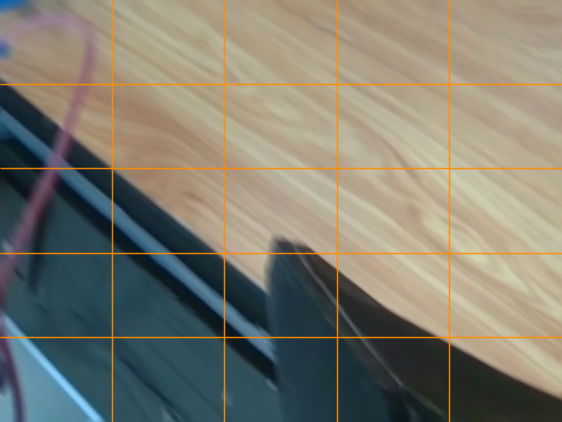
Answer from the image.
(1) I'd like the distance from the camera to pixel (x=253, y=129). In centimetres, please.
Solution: About 32.0 centimeters
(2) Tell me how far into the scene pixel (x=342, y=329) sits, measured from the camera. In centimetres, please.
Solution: About 10.1 centimeters
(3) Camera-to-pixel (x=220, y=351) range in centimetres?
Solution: About 38.0 centimeters
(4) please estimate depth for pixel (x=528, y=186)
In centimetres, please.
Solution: About 25.7 centimeters
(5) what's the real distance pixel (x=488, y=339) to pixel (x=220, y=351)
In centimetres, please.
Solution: About 13.5 centimeters
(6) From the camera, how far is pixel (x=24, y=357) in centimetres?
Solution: About 50.6 centimeters
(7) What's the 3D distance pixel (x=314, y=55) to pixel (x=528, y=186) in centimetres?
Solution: About 8.2 centimeters
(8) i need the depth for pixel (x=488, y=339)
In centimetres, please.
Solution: About 28.6 centimeters
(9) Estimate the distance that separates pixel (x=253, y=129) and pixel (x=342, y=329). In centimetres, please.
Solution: About 22.4 centimeters
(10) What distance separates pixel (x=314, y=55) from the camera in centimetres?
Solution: About 28.8 centimeters
